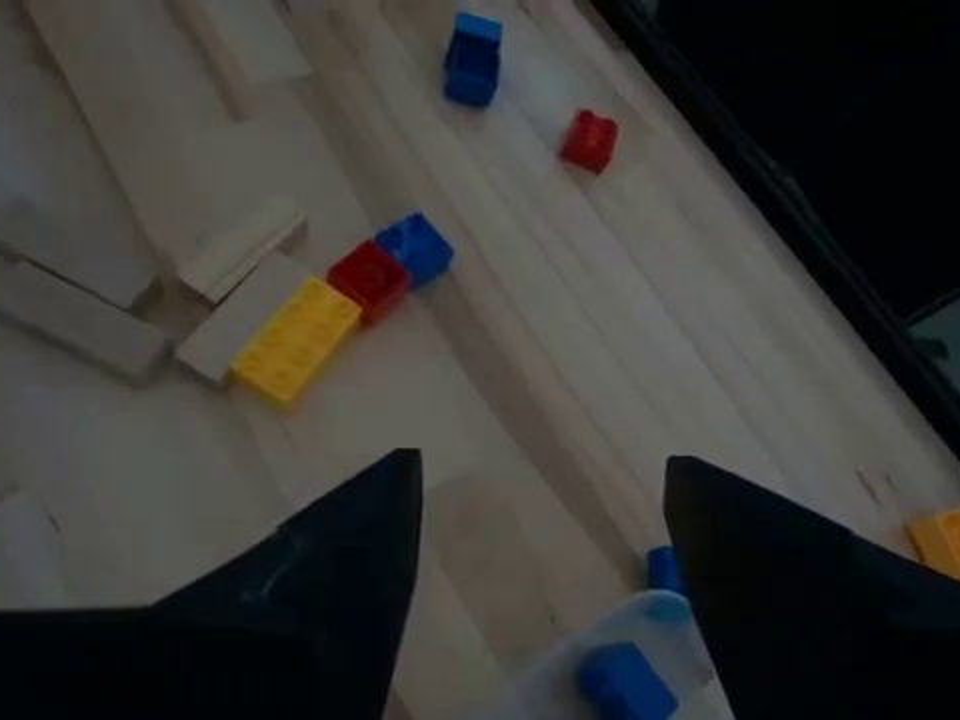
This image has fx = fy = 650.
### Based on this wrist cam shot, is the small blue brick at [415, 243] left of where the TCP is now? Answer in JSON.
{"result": true}

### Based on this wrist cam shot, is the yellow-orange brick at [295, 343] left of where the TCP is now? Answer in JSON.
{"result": true}

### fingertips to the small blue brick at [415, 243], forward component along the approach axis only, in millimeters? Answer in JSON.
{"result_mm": 261}

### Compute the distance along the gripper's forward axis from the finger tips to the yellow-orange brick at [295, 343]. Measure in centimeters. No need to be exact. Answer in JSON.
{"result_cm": 20}

